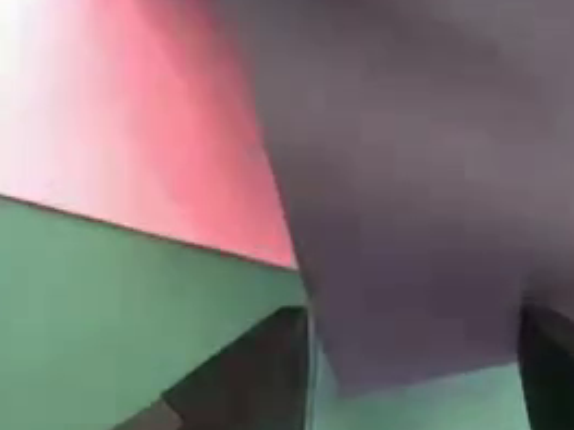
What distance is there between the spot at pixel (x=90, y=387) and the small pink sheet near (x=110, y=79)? 56 millimetres
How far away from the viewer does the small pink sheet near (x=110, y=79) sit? 133 millimetres
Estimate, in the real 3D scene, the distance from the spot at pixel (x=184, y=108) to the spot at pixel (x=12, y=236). 40 millimetres
